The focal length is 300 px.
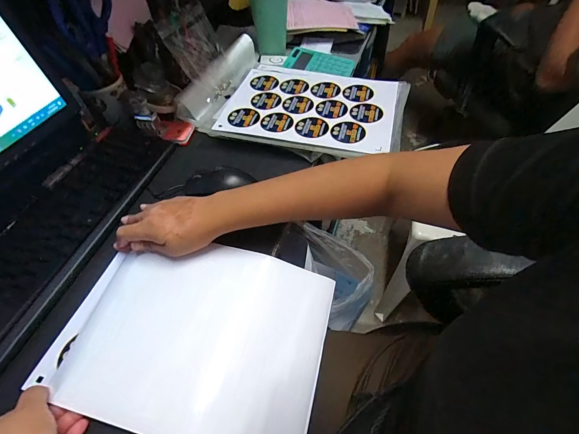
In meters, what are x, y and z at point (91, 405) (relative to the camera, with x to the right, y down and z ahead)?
(-0.192, 0.183, 0.290)

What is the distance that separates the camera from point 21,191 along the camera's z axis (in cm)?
42.7

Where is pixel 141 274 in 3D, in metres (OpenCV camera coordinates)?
(-0.187, 0.073, 0.380)

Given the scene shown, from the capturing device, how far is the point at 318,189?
359mm

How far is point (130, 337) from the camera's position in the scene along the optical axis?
341 millimetres

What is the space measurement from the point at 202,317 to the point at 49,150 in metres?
0.359

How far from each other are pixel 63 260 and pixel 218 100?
1.287 ft

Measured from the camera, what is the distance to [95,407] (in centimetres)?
28.9

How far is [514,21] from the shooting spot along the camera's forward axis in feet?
3.457

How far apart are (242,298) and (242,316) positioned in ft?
0.070

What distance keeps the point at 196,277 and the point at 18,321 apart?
0.202 metres

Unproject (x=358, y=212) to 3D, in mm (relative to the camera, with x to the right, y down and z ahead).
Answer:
(83, -5, 363)

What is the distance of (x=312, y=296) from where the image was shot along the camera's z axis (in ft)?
1.270

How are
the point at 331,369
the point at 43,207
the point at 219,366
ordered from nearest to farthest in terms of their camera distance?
1. the point at 219,366
2. the point at 43,207
3. the point at 331,369

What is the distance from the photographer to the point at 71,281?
1.261 ft

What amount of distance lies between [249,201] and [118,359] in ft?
0.734

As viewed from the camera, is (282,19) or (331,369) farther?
(282,19)

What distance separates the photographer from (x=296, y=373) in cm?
35.3

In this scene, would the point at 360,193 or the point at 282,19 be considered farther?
the point at 282,19

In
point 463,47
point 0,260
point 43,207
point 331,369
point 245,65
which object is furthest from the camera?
point 463,47

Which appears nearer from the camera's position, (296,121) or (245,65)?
(296,121)

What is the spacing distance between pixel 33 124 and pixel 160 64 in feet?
0.855

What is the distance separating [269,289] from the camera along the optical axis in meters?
0.383
